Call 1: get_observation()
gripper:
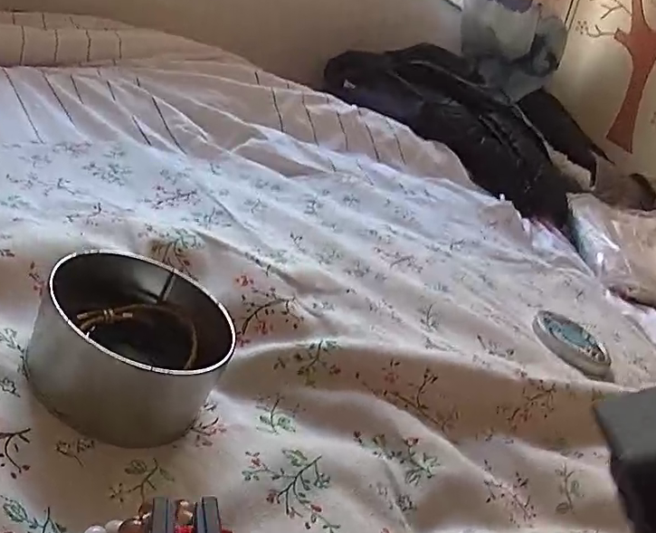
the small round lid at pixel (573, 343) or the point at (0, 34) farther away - The point at (0, 34)
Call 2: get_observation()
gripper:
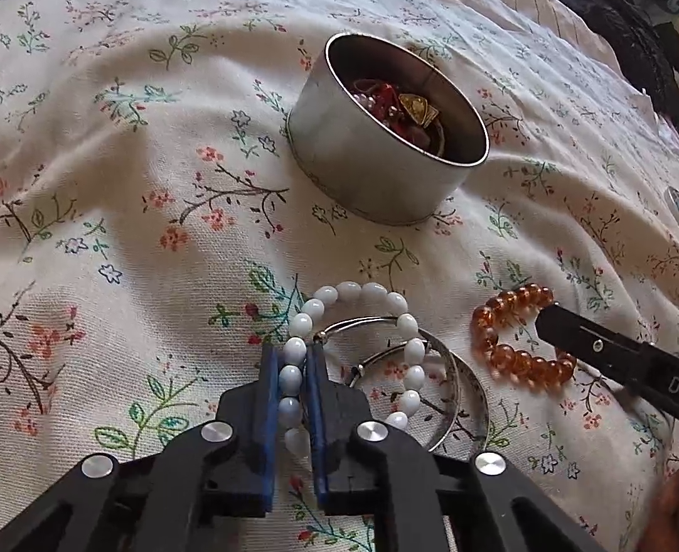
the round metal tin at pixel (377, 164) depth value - 16.2 centimeters
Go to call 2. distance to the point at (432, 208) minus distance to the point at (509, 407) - 4.2 centimeters
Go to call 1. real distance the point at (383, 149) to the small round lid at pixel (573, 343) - 51.2 centimeters
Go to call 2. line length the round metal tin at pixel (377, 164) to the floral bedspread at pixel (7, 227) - 16.6 centimeters
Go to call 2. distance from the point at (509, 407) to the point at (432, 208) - 10.5 centimeters
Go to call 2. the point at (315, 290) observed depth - 15.1 centimeters
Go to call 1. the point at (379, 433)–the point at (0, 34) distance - 82.1 centimeters
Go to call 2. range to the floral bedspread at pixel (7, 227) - 11.9 centimeters
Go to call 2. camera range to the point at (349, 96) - 14.8 centimeters
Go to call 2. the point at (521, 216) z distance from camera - 23.3 centimeters
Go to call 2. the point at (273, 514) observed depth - 9.9 centimeters
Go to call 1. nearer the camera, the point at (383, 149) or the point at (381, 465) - The point at (381, 465)
